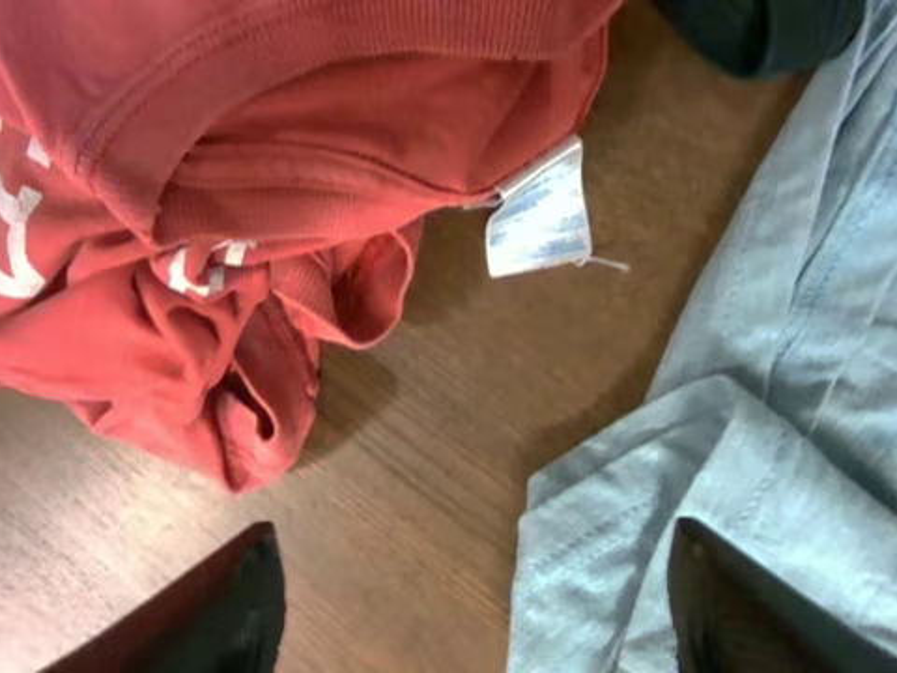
I need to center on the small white label located at 539,225. Shift left or right?

right

Question for the scene: gripper goes 300 mm ahead in its facing direction — is the small white label located at 539,225 still beyond it? Yes or no?

no

